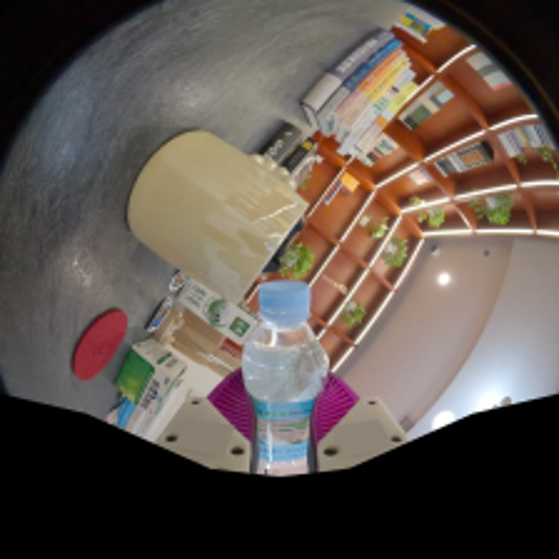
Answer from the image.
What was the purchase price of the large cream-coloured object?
The photo cannot show its price.

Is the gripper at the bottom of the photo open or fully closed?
The gripper is partly open, with its jaws held apart by an object between them.

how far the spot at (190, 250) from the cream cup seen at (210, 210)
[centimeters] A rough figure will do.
about 2 cm

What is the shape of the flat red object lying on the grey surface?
Round, like a disc.

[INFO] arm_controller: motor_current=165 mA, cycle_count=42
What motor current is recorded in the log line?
165 mA

